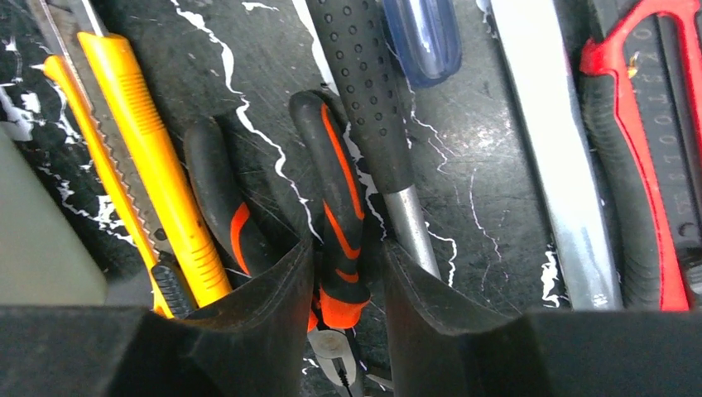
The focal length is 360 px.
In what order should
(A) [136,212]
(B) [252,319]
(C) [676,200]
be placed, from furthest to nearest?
1. (A) [136,212]
2. (C) [676,200]
3. (B) [252,319]

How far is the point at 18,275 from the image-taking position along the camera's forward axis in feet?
0.41

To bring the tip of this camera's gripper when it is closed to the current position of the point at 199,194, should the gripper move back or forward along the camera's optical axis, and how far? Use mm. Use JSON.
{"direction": "back", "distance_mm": 18}

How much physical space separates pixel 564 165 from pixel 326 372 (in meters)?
0.14

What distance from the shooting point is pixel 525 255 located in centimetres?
14.7

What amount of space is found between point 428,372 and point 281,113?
10.1 cm

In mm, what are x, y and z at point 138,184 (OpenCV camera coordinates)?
(-81, -7, 136)

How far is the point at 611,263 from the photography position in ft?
0.45

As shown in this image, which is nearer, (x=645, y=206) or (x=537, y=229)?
(x=645, y=206)

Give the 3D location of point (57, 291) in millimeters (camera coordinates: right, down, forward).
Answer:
(-114, 35, 138)

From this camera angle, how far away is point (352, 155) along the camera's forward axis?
135mm

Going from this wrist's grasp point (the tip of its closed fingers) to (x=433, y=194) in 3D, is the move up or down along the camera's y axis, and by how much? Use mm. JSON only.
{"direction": "up", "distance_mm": 20}

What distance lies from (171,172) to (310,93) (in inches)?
2.42

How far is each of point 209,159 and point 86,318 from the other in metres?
0.10

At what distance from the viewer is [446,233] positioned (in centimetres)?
14.6

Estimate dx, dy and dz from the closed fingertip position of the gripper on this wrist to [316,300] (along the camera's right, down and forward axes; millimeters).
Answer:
(-7, 24, 4)

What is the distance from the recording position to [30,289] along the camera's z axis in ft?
0.42

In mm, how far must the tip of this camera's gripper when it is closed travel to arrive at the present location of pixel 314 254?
11

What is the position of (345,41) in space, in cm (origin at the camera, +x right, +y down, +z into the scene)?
(-0.2, -4.8, 10.6)

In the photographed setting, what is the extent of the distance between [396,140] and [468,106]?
0.097ft

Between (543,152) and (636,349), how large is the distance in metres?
0.11

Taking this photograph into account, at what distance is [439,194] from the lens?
5.51 inches

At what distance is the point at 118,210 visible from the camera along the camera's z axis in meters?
0.14

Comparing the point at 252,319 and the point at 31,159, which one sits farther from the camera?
the point at 31,159

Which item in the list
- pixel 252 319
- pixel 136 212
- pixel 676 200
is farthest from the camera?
pixel 136 212

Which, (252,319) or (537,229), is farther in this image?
(537,229)

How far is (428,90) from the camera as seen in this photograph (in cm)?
12.4
